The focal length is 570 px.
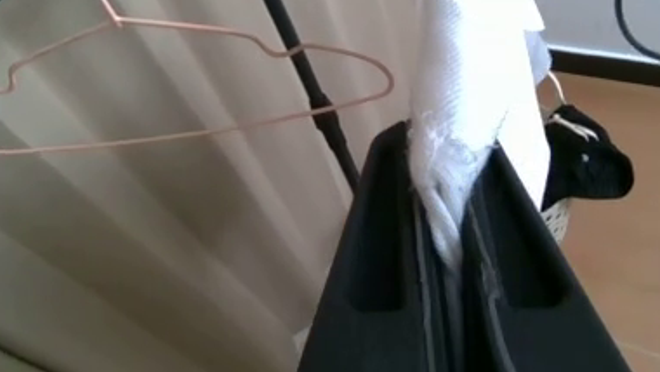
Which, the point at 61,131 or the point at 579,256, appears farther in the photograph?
the point at 579,256

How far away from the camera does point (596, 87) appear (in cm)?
178.2

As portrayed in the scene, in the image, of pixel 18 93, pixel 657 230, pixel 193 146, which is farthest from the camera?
pixel 657 230

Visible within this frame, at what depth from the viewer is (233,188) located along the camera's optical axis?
1060mm

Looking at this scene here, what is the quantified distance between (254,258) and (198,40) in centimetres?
47.2

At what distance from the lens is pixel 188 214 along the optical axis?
3.227 feet

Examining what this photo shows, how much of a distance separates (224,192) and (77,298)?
0.306 m

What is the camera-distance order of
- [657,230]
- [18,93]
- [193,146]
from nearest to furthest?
[18,93] → [193,146] → [657,230]

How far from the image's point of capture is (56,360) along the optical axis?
79.8 cm

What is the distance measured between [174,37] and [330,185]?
0.596 meters

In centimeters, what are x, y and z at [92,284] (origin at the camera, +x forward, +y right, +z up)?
(85.0, -33.5, -13.9)

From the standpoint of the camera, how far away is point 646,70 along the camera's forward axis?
166.9 cm

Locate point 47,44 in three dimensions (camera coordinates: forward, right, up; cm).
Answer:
(70.3, -33.3, 17.0)

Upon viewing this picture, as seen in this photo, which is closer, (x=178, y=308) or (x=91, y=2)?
(x=91, y=2)

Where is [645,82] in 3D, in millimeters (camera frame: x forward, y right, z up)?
(1709, 1014, 333)

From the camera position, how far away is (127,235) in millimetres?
880

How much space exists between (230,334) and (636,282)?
38.94 inches

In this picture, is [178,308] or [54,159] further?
[178,308]

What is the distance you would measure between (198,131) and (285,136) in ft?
0.778

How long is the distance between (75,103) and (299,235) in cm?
63.8

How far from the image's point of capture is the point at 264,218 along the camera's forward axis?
3.834 feet

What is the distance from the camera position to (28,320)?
0.751m

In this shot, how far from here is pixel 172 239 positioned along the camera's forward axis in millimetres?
967
